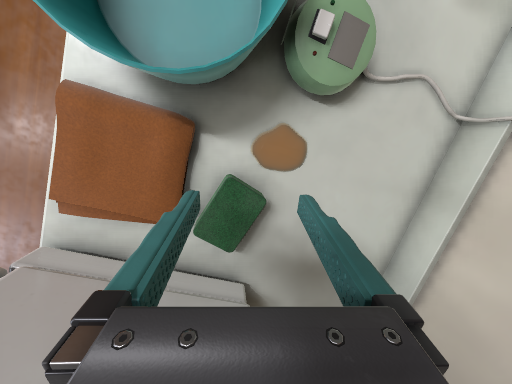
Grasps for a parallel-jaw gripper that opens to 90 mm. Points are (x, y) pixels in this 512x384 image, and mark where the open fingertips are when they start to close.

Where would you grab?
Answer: [[203, 195], [254, 224]]

